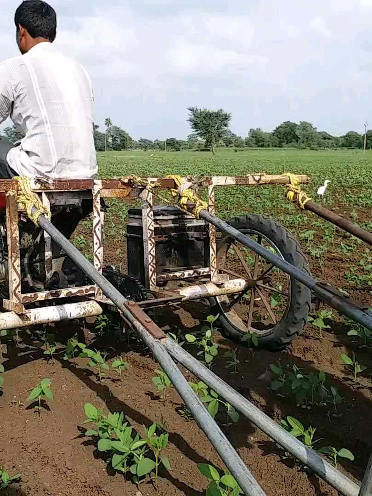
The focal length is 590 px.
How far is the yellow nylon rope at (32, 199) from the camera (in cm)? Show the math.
Opposite edges: (14, 176), (39, 217)
Physical size ≈ 27.3 cm
Size in the image = √((39 − 14)² + (217 − 176)²) = 48 px
Depth = focal length × physical size ÷ size in the image = 590 × 27.3 ÷ 48 = 335.6 cm
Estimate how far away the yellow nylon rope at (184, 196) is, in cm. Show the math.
Opposite edges: (168, 174), (199, 216)
Physical size ≈ 32.3 cm
Size in the image = √((199 − 168)² + (216 − 174)²) = 52 px
Depth = focal length × physical size ÷ size in the image = 590 × 32.3 ÷ 52 = 366.5 cm
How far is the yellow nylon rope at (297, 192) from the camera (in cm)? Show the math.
Opposite edges: (283, 173), (304, 208)
Physical size ≈ 25.5 cm
Size in the image = √((304 − 283)² + (208 − 173)²) = 41 px
Depth = focal length × physical size ÷ size in the image = 590 × 25.5 ÷ 41 = 367.0 cm
